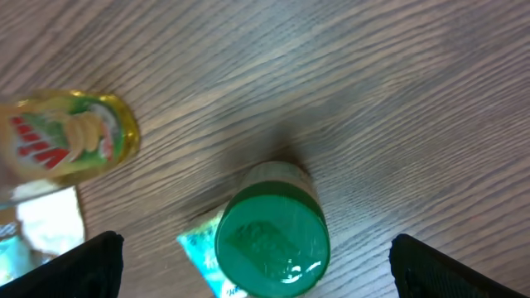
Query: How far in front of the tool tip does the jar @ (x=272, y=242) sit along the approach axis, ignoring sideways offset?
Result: About 41 millimetres
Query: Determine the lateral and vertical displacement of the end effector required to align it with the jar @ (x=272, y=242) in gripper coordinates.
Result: 5 millimetres to the right / 38 millimetres down
